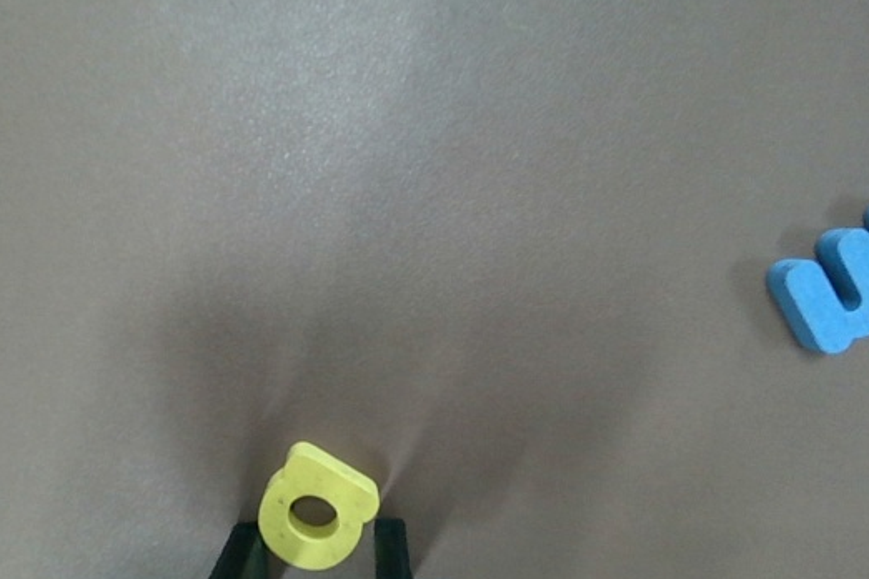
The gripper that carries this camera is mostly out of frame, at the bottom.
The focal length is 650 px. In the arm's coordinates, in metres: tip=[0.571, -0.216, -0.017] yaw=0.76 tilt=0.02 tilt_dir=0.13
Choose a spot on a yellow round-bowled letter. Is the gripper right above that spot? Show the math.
Yellow round-bowled letter: pixel (317, 509)
Spot straight below the gripper: (321, 557)
Offset right in the image ~ 0.000 m
Offset up in the image ~ 0.017 m
Image right, in the arm's axes = (cos(yaw), sin(yaw)) = (cos(0.76), sin(0.76)) = (0.725, 0.689)
Image up, in the arm's axes = (-sin(yaw), cos(yaw)) = (-0.689, 0.725)
Move = offset right * image right + offset up * image up = 0.000 * (0.725, 0.689) + 0.017 * (-0.689, 0.725) = (-0.012, 0.012) m
Target = tip + move = (0.571, -0.216) + (-0.012, 0.012) = (0.559, -0.204) m
Distance to move = sqrt((-0.012)**2 + 0.012**2) = 0.017 m
Lined up (within 0.02 m)? 0.017 < 0.02, so yes
